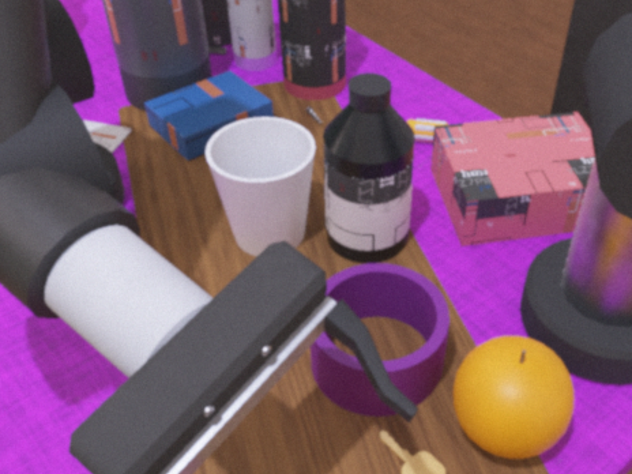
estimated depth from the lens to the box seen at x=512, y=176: 570 mm
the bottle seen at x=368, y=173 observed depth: 512 mm
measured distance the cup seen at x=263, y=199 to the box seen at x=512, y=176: 199 mm
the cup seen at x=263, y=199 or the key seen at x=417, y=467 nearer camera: The key
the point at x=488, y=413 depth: 412 mm
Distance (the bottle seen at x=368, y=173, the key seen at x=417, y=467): 199 mm
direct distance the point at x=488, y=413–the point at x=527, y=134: 287 mm
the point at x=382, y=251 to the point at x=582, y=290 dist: 159 mm
